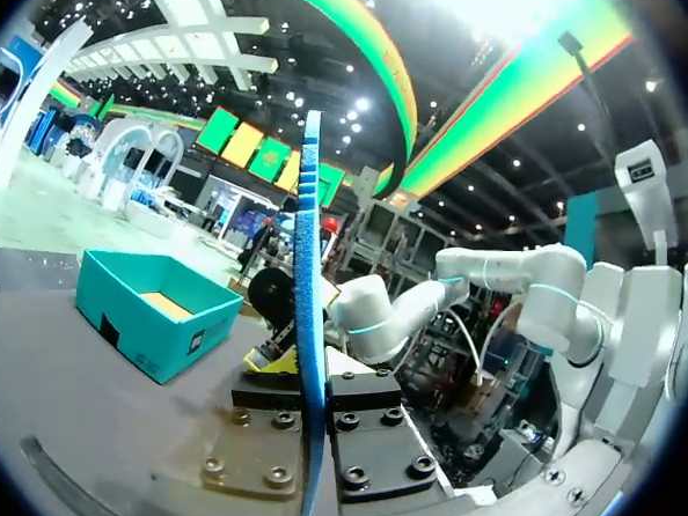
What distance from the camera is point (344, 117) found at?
5359 mm

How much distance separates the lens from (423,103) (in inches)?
173.22

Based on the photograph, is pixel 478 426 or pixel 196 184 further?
pixel 196 184

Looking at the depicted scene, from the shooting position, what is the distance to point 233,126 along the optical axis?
6.04m

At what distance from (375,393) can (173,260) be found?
0.79 metres

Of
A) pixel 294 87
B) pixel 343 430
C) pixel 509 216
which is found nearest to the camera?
pixel 343 430

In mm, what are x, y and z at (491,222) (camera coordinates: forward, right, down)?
(6438, 4503, -1068)

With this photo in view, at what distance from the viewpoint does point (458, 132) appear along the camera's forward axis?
386.2 cm

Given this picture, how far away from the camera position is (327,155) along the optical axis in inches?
279.37

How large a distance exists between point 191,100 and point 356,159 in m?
6.09

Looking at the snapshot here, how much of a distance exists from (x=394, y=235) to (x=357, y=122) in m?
4.31

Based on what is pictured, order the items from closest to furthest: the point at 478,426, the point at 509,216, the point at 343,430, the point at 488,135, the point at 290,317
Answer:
the point at 343,430 < the point at 290,317 < the point at 478,426 < the point at 488,135 < the point at 509,216

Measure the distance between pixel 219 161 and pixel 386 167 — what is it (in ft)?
15.91

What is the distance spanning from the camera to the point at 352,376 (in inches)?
3.12

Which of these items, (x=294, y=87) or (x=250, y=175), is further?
(x=250, y=175)

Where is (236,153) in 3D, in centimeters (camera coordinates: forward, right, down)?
(624.0, -309.8, -309.8)

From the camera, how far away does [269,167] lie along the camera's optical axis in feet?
21.87

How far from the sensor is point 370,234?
239.5 centimetres

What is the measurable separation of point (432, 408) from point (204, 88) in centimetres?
930.1

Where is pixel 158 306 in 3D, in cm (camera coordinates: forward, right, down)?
(55.0, -53.4, 14.0)

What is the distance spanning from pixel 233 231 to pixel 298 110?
3752mm

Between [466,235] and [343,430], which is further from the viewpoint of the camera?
[466,235]

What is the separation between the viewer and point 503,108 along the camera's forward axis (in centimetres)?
278.1
